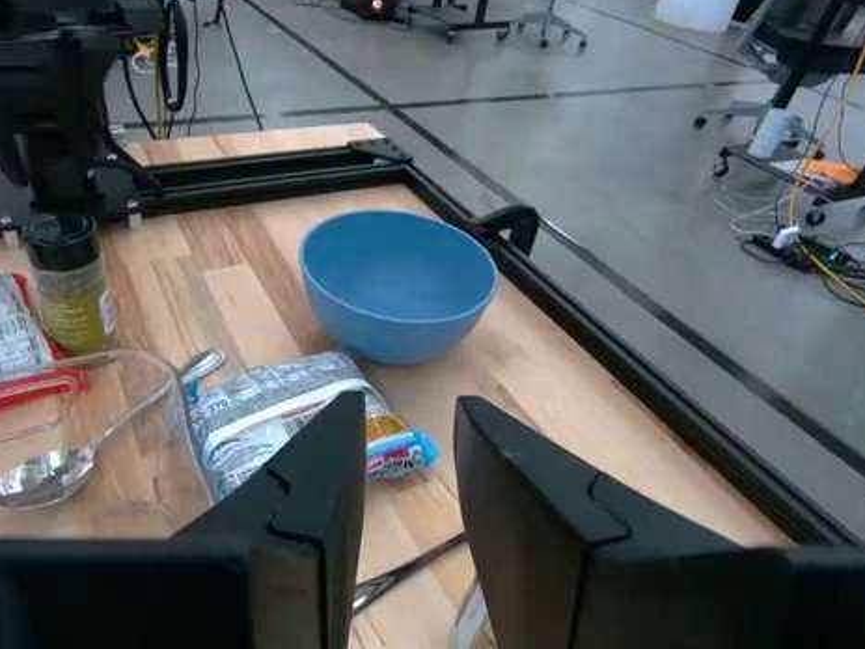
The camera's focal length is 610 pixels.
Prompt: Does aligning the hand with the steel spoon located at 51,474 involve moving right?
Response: No.

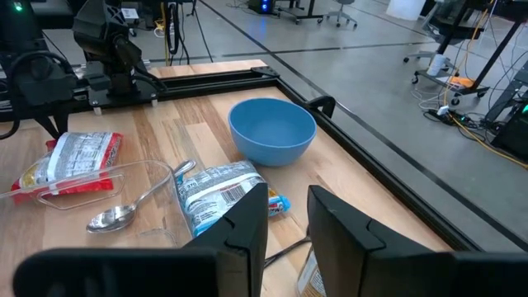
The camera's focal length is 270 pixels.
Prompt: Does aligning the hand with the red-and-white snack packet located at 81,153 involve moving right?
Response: No.

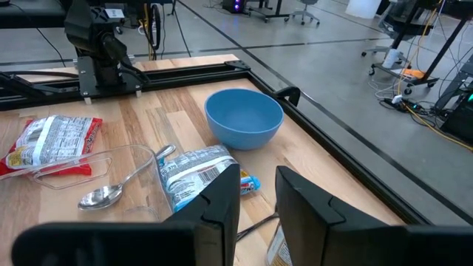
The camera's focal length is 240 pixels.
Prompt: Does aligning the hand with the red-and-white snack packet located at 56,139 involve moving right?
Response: No.

